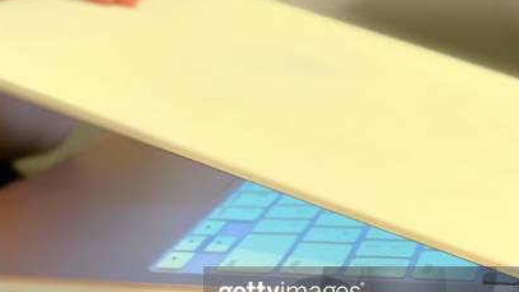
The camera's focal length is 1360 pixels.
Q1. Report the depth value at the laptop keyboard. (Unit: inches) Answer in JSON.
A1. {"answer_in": 17.0}

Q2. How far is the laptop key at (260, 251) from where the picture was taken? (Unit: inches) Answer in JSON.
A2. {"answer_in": 16.8}

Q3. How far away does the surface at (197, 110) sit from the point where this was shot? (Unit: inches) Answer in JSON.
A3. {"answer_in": 15.8}

